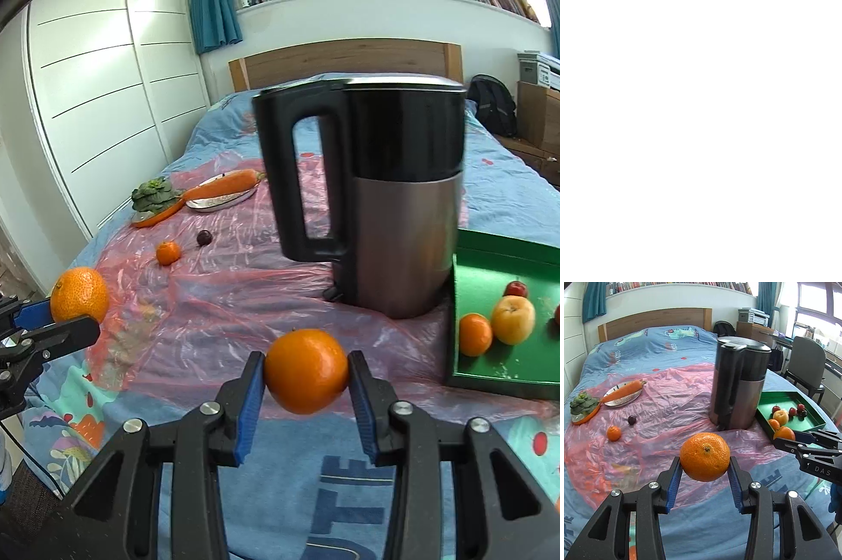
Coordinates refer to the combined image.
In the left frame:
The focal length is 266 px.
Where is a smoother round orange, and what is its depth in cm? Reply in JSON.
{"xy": [307, 369], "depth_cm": 10.2}
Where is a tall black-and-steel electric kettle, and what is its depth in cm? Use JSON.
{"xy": [382, 190], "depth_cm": 18.8}
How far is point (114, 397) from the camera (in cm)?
24.9
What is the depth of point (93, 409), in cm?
23.5
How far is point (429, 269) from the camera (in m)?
0.237
